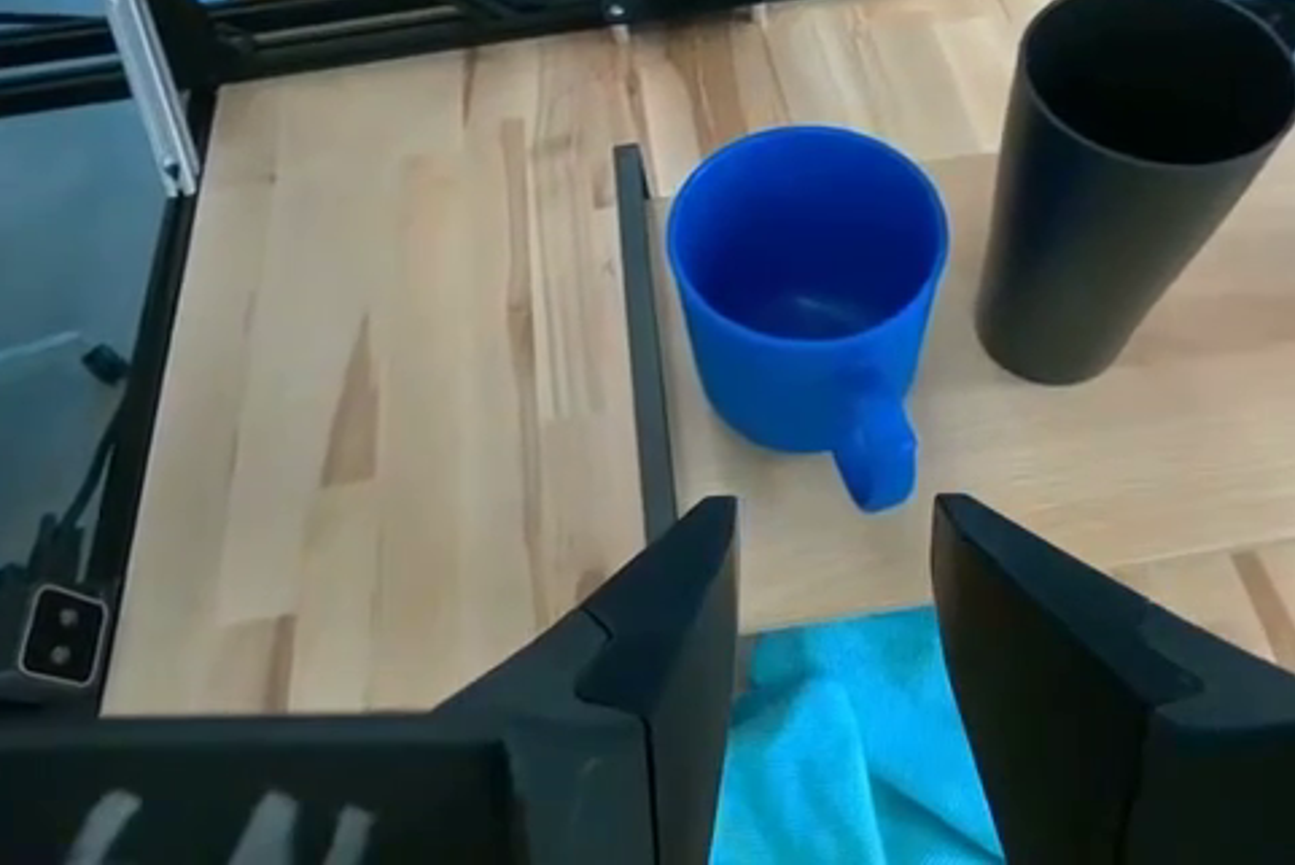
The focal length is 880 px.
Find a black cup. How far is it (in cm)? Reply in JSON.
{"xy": [1156, 95], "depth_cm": 27.8}
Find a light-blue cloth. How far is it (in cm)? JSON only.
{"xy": [849, 780], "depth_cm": 37.1}
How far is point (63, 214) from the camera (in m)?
1.707
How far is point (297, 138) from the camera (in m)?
0.638
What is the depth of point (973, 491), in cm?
32.4
